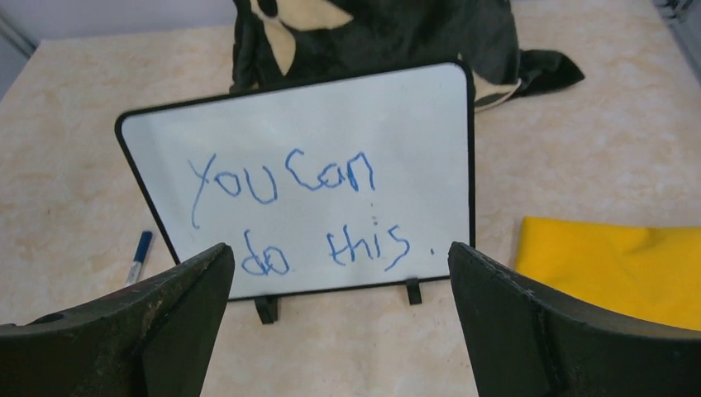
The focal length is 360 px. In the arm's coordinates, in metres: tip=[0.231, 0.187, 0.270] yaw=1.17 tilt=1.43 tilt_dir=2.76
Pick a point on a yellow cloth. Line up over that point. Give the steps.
Yellow cloth: pixel (627, 268)
Where the gripper would land: (379, 353)
Error right in the picture ≈ 0.237 m
Error up in the picture ≈ 0.060 m
Picture right, in the arm's axes = (cos(yaw), sin(yaw)) = (cos(1.17), sin(1.17)) = (0.390, 0.921)
Picture up, in the arm's axes = (-sin(yaw), cos(yaw)) = (-0.921, 0.390)
Move = error right × picture right + error up × picture up = 0.237 × (0.390, 0.921) + 0.060 × (-0.921, 0.390) = (0.037, 0.242) m
Goal = tip + move = (0.231, 0.187) + (0.037, 0.242) = (0.268, 0.429) m
Distance to move = √(0.037² + 0.242²) = 0.245 m
Lined up before moving (within 0.02 m)? 0.245 ≥ 0.02, so no
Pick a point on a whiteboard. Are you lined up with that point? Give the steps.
Whiteboard: pixel (315, 174)
Where the gripper would land: (379, 353)
Error right in the picture ≈ -0.041 m
Error up in the picture ≈ 0.124 m
Picture right, in the arm's axes = (cos(yaw), sin(yaw)) = (cos(1.17), sin(1.17)) = (0.390, 0.921)
Picture up, in the arm's axes = (-sin(yaw), cos(yaw)) = (-0.921, 0.390)
Move = error right × picture right + error up × picture up = -0.041 × (0.390, 0.921) + 0.124 × (-0.921, 0.390) = (-0.130, 0.011) m
Goal = tip + move = (0.231, 0.187) + (-0.130, 0.011) = (0.101, 0.198) m
Distance to move = √((-0.130)² + 0.011²) = 0.130 m
Lined up (within 0.02 m)? 0.130 ≥ 0.02, so no
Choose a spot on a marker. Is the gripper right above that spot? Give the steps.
Marker: pixel (135, 272)
Where the gripper would land: (379, 353)
Error right in the picture ≈ -0.293 m
Error up in the picture ≈ 0.096 m
Picture right, in the arm's axes = (cos(yaw), sin(yaw)) = (cos(1.17), sin(1.17)) = (0.390, 0.921)
Picture up, in the arm's axes = (-sin(yaw), cos(yaw)) = (-0.921, 0.390)
Move = error right × picture right + error up × picture up = -0.293 × (0.390, 0.921) + 0.096 × (-0.921, 0.390) = (-0.203, -0.232) m
Goal = tip + move = (0.231, 0.187) + (-0.203, -0.232) = (0.028, -0.045) m
Distance to move = √((-0.203)² + (-0.232)²) = 0.308 m
Lined up (within 0.02 m)? 0.308 ≥ 0.02, so no
